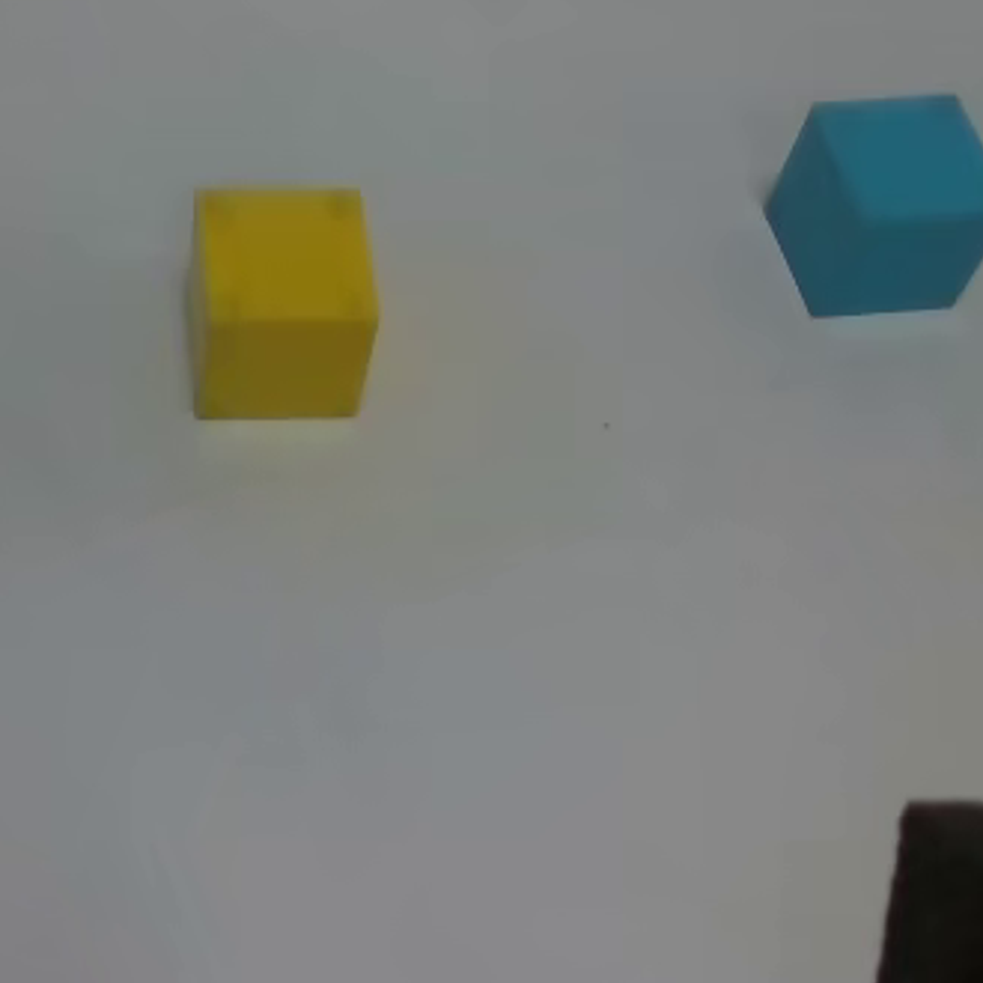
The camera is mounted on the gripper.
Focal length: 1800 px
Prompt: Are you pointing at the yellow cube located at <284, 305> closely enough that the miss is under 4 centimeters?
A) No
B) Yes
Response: A

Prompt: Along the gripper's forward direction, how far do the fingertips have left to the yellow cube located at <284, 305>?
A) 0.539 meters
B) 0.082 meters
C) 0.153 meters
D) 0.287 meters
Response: D

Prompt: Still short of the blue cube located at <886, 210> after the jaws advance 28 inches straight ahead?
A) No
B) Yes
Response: A

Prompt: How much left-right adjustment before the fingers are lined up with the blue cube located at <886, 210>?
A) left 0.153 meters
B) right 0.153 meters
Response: B

